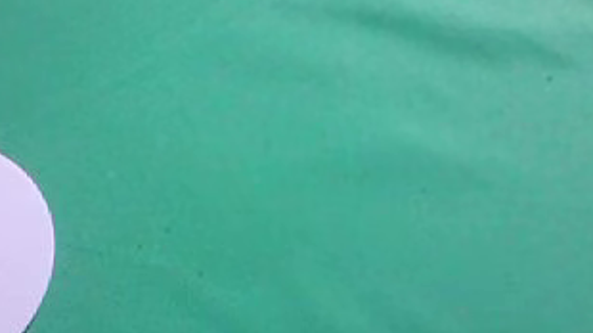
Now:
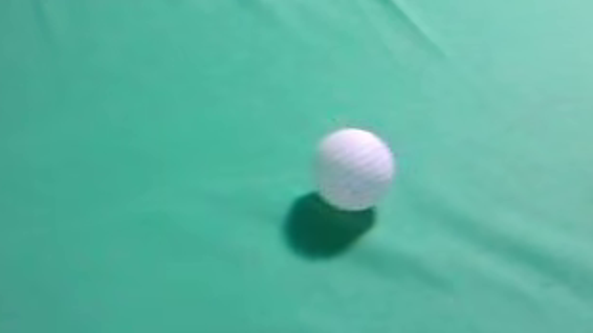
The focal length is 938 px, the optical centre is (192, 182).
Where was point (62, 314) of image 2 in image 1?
[142, 178]
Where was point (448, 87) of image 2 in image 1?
out of view
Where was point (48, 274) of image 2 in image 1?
[117, 133]
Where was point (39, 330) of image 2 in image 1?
[122, 200]
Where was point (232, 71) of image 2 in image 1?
out of view
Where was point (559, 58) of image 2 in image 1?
out of view
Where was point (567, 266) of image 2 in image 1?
out of view
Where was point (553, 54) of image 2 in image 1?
out of view
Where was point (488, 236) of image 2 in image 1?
out of view
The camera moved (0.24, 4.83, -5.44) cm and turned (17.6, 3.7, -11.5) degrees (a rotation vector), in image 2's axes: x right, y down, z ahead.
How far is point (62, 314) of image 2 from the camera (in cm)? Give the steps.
Same point in image 1: (142, 178)
Lens distortion: small
Corrected for the turn = (142, 178) rotated by (-17.6, -3.7, 11.5) degrees = (49, 457)
Shift in y = 457 - 314 = 143 px
Pixels from centre = 457 - 182 = 275 px
Depth = (focal length * move down - pixels from centre * move ahead) / shift = (938 * 4.83 - 275 * (-5.44)) / 143 = (4530.54 - (-1496)) / 143 = 6026.54 / 143 = 42.1 cm
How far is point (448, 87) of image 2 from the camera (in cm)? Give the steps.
Same point in image 1: out of view, so can't triangulate
Estimated depth ≈ 54.8 cm
